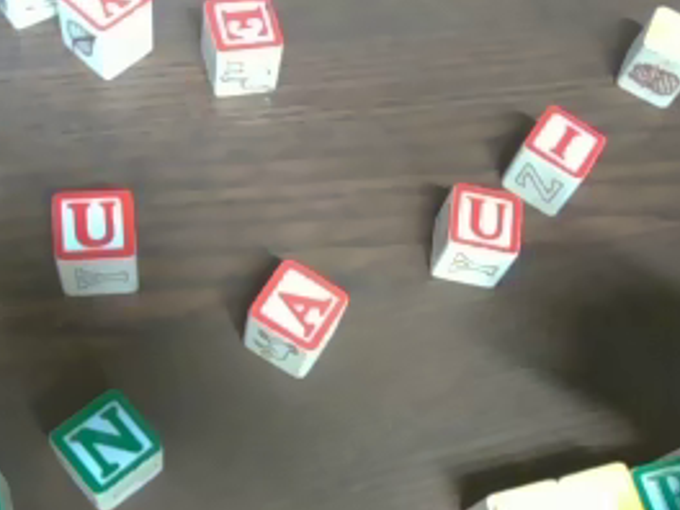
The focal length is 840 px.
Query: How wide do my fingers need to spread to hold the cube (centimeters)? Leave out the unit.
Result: 3.1
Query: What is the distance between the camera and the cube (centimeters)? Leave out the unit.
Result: 31.5
